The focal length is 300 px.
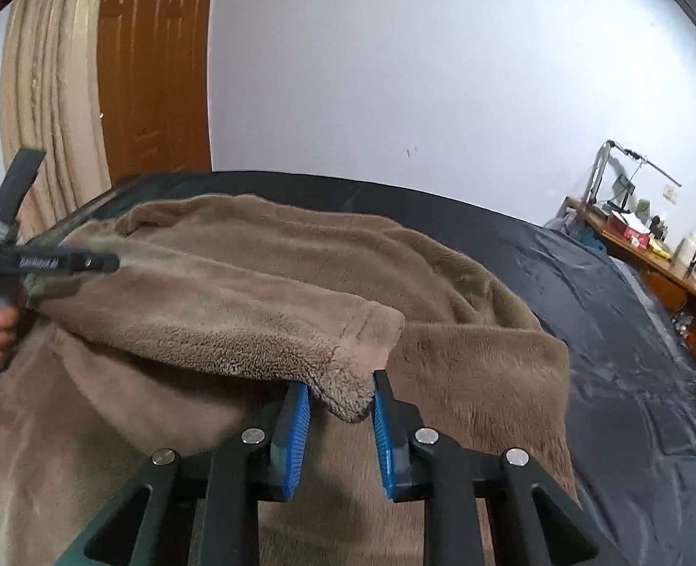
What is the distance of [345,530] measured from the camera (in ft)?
0.33

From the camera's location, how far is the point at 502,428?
0.449ft

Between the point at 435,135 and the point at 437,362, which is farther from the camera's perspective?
the point at 435,135

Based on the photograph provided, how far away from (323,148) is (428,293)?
144.3cm

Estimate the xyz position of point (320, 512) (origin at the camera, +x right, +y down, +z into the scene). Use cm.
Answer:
(-1.2, 10.3, 10.8)

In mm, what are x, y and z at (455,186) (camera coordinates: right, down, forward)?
(542, -489, 1416)

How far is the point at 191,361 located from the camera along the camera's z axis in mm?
124

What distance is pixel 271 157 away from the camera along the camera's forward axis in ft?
5.14

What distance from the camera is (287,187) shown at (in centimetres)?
42.8

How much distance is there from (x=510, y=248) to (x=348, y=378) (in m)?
0.33

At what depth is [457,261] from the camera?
0.25 metres

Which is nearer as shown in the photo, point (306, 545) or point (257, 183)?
point (306, 545)

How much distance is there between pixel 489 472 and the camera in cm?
6.0

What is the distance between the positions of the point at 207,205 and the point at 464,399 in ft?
0.98

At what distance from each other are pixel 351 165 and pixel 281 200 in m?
1.22

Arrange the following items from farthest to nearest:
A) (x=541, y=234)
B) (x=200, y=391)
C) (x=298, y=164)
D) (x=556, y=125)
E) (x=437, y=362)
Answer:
(x=298, y=164), (x=556, y=125), (x=541, y=234), (x=437, y=362), (x=200, y=391)

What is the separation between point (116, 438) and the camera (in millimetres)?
118

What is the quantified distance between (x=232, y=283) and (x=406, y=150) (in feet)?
4.64

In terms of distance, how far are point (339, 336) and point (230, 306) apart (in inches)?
2.31

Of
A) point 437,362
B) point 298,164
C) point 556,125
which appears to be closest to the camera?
point 437,362

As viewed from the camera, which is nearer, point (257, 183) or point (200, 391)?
point (200, 391)

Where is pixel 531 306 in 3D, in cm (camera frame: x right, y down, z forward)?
(17.9, 2.1, 25.6)

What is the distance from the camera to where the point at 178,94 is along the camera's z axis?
1.20 meters
